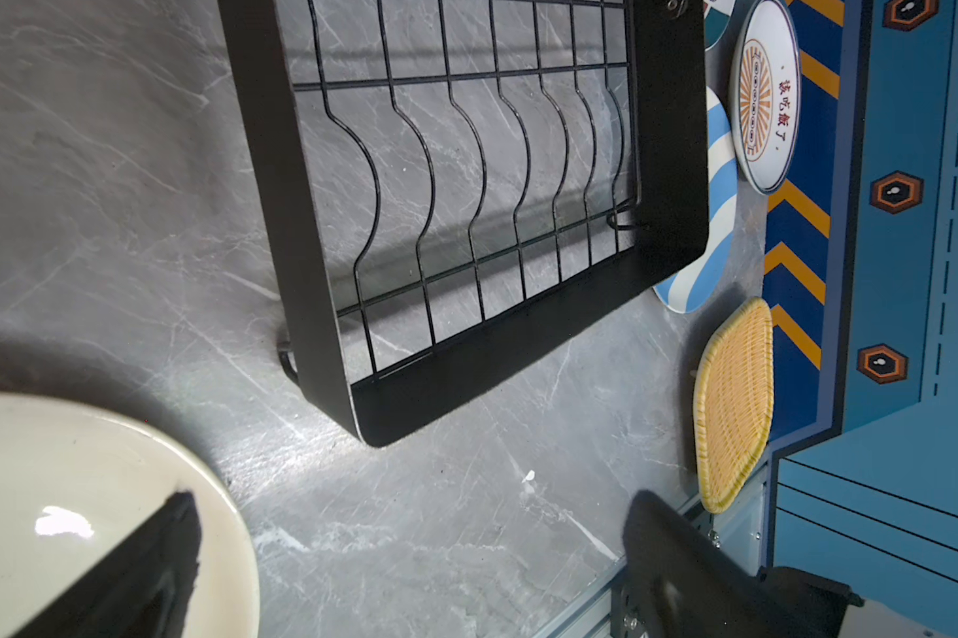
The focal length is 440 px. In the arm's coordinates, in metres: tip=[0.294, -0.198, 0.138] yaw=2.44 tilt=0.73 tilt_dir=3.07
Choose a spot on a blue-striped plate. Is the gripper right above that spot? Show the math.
Blue-striped plate: at (686, 289)
Spot straight below the gripper: (244, 375)
Gap right in the image ~ 0.421 m
Gap up in the image ~ 0.009 m
Image right, in the arm's axes = (cos(yaw), sin(yaw)) = (cos(2.44), sin(2.44)) = (-0.764, 0.645)
Image up, in the arm's axes = (-sin(yaw), cos(yaw)) = (-0.645, -0.764)
Move = gap right * image right + gap up * image up = 0.421 * (-0.764, 0.645) + 0.009 * (-0.645, -0.764) = (-0.327, 0.265) m
Target = tip + move = (0.294, -0.198) + (-0.327, 0.265) = (-0.033, 0.067) m
Length of the move = sqrt((-0.327)**2 + 0.265**2) = 0.421 m
Lined up (within 0.02 m)? 0.421 >= 0.02, so no
